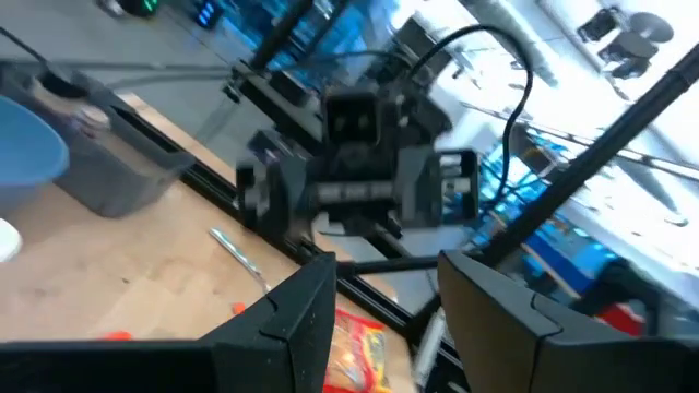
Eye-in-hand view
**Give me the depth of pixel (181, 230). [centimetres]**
51.3 centimetres

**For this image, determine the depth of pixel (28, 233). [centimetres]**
35.2 centimetres

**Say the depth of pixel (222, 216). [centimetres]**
61.2 centimetres

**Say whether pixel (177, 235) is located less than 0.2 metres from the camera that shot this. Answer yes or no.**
no

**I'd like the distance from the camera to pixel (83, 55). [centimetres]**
247.6 centimetres

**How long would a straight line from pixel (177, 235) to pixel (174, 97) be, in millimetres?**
2952 millimetres

